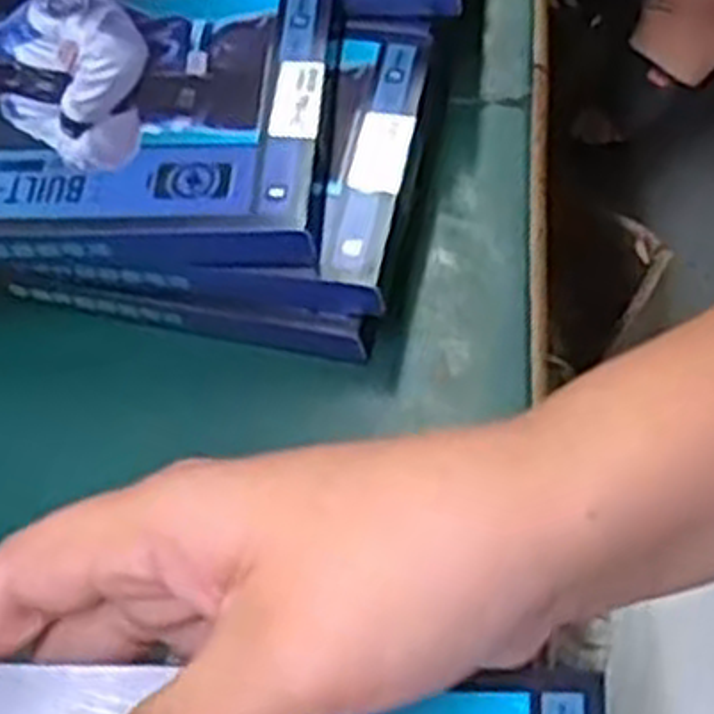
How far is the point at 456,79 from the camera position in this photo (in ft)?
1.427

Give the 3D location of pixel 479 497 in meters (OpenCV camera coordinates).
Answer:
(0.024, 0.027, 0.249)

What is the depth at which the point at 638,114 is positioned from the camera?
1213 millimetres

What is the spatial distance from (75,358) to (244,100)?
0.308 ft

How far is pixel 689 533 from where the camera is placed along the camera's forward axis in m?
0.273

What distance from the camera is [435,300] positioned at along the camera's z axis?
15.54 inches

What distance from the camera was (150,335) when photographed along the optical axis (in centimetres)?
39.7

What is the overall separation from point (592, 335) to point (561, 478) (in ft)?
1.907

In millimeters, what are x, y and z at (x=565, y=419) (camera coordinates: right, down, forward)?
(44, 13, 268)

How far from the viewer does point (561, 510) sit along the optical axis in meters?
0.253

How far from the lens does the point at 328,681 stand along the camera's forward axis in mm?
240

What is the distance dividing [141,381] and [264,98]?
0.092 meters

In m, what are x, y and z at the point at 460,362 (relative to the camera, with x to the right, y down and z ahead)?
(0.031, 0.001, 0.383)

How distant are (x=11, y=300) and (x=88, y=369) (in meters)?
0.035

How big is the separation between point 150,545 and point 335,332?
0.419 ft

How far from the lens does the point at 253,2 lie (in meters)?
0.392

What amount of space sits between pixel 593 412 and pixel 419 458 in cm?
4.1

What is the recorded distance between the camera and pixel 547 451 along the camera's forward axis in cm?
26.0
